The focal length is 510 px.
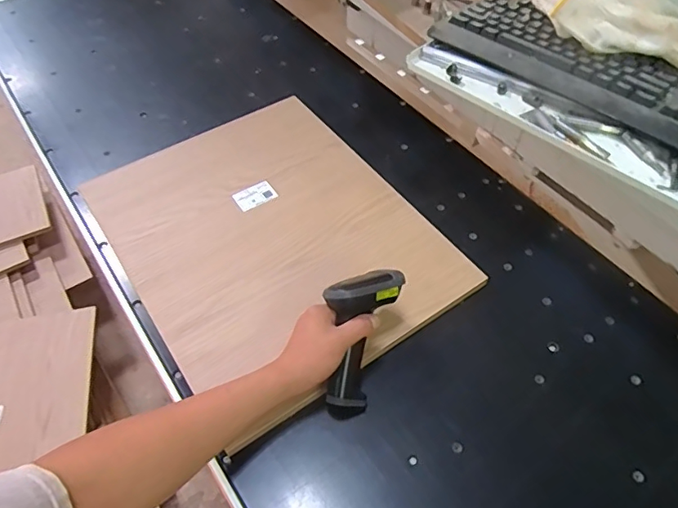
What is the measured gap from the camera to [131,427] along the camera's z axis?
1.545 feet

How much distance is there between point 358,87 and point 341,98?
0.05 meters

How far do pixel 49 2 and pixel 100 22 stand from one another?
24.8 centimetres

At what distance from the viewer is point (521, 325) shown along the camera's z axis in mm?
690

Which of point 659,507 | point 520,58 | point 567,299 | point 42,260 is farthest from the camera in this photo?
point 42,260

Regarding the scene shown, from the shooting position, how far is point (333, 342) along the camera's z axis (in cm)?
56.8

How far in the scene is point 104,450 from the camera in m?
0.45

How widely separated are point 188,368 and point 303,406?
14.8cm

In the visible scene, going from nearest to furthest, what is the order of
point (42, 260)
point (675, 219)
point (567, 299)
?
point (567, 299) → point (675, 219) → point (42, 260)

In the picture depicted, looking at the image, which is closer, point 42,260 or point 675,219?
point 675,219

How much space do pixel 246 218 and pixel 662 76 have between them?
1.891 feet

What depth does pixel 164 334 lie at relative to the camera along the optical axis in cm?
66.0

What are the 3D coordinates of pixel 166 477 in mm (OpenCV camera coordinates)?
(-157, 203, 468)

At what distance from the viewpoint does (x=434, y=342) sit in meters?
0.67

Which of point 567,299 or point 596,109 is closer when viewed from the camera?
point 596,109

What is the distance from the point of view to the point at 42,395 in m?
1.31

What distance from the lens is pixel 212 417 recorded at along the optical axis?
1.659ft

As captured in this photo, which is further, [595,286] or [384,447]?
[595,286]

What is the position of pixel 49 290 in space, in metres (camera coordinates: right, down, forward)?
(-0.916, 0.115, 1.625)

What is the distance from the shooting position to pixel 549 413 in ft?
2.02

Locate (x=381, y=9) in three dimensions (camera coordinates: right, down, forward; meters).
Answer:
(0.077, -0.449, 0.943)

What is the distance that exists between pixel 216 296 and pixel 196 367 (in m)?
0.11

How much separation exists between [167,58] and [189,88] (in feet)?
0.47
